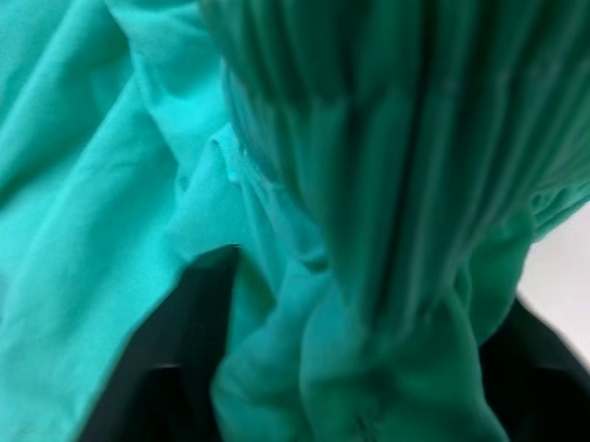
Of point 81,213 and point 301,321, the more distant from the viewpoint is point 81,213.
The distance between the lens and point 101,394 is 6.1 centimeters.
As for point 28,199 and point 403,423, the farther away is point 28,199.
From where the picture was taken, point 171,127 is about 10.1 centimeters away.
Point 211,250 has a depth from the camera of 9.7 centimeters.
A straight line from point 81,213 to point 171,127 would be 3.8 centimeters long.
